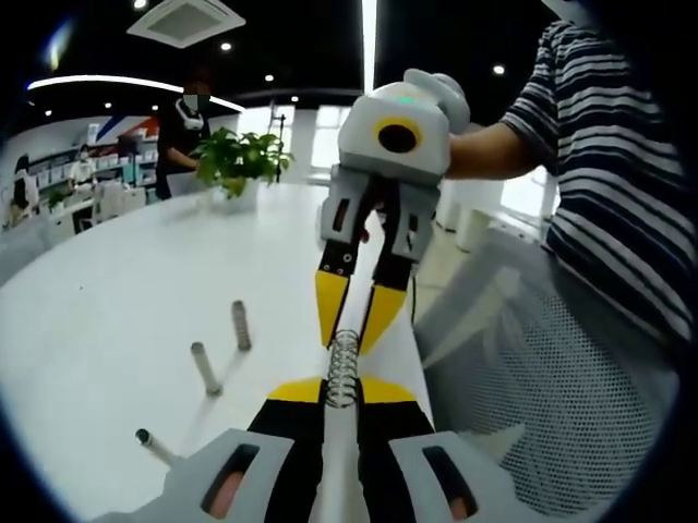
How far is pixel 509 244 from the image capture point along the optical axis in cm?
21.1

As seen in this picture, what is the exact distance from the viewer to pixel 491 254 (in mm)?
230

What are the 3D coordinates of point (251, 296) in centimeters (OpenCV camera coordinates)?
(-13.7, 4.0, 31.3)

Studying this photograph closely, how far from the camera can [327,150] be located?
4.159m

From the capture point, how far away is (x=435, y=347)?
0.888 ft

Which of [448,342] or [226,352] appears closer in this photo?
[226,352]

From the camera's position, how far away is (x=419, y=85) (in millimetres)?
113

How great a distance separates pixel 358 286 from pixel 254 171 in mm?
615

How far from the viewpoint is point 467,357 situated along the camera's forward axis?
22.4 centimetres

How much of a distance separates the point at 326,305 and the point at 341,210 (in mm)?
65

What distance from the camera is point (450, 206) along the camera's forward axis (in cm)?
425.7

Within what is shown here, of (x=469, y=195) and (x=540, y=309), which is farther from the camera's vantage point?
(x=469, y=195)

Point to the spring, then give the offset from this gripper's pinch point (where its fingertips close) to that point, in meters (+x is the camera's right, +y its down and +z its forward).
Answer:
(341, 371), offset (-0.006, -0.005, -0.001)

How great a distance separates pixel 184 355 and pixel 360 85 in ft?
15.396

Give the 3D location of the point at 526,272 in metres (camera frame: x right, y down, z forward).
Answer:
(0.186, 0.004, 0.186)

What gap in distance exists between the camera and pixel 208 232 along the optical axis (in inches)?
21.55

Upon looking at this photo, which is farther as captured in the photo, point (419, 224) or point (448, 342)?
point (448, 342)

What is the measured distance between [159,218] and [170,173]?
67.4cm
